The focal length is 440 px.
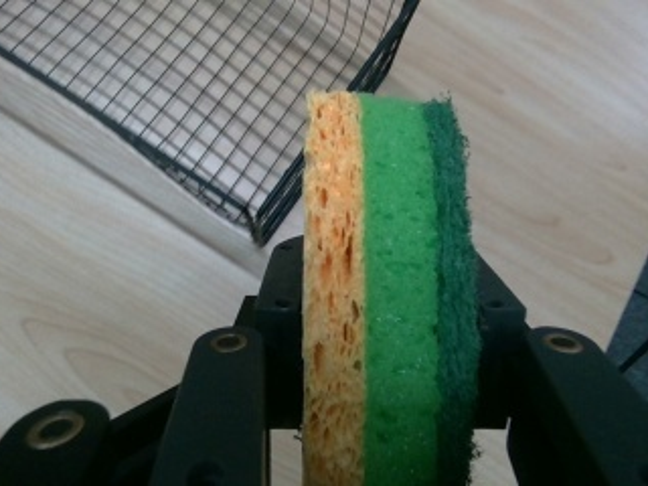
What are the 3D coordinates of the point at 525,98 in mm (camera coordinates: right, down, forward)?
(138, -99, 296)

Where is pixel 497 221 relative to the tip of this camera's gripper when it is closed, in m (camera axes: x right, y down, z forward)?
(0.098, -0.020, 0.162)

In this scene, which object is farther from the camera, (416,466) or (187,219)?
(187,219)

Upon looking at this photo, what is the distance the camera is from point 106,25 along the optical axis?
0.275 meters

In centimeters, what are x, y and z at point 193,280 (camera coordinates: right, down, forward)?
(-7.4, 2.1, 25.1)

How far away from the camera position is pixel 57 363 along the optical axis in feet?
0.774

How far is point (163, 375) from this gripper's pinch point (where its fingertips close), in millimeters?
174

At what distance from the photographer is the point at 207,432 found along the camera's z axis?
0.054 meters

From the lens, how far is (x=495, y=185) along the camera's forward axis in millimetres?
280

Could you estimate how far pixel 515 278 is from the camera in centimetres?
26.8

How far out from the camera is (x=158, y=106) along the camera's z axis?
0.268 meters

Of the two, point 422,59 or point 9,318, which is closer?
point 9,318

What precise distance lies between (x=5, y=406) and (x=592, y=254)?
34.8 cm

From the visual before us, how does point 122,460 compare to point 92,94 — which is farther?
point 92,94

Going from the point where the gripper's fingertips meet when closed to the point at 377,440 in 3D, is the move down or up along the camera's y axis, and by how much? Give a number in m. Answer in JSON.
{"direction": "down", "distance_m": 0.022}

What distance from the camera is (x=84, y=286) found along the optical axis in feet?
0.803

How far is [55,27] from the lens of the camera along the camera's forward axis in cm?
27.2

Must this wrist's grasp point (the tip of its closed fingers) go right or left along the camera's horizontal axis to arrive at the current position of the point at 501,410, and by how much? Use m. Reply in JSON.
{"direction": "right", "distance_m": 0.020}

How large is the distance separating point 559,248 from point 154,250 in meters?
0.246

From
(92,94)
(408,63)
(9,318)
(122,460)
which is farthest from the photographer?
(408,63)

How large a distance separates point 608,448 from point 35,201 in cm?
28.5

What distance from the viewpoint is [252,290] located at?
252 mm

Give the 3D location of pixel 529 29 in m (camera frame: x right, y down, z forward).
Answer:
(0.146, -0.152, 0.307)

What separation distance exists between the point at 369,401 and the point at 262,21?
0.924 feet

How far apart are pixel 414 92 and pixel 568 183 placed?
0.118 metres

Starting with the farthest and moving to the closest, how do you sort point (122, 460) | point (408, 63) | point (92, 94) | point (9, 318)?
point (408, 63)
point (92, 94)
point (9, 318)
point (122, 460)

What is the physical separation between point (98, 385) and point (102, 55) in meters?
0.195
